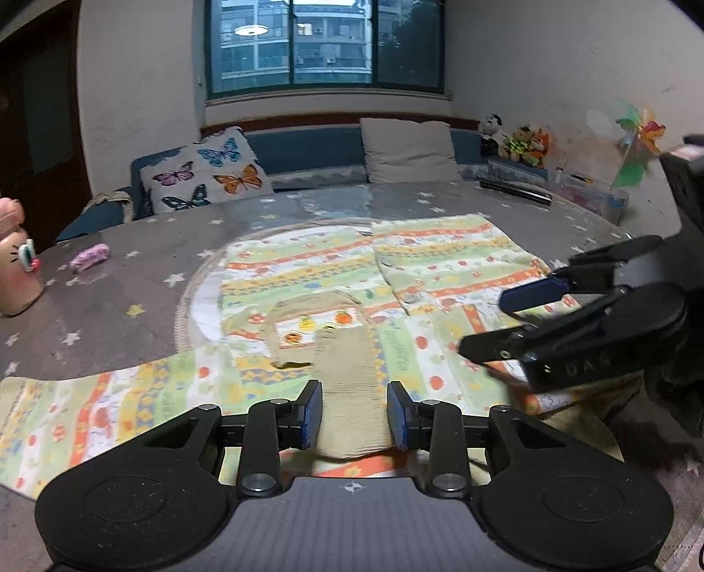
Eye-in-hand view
| dist the surface at <485, 280> to the patterned garment at pixel <308, 272> (millimetres) | 171 |
| closer to camera (the starred table at pixel <132, 286> vs the surface at <141, 119>) | starred table at pixel <132, 286> |
| sensor-to-patterned garment at pixel <308, 272> distance (millimetres) | 316 |
| depth of the surface at <485, 280> (millimetres) | 295 |
| closer to camera (the surface at <573, 177> vs the surface at <478, 502>) | surface at <478, 502> |
| the surface at <406, 386> observed depth (millimetres) | 178 |
| the surface at <471, 249> camera depth (millimetres) | 348 |
| the surface at <350, 171> camera distance (millimetres) | 1820 |
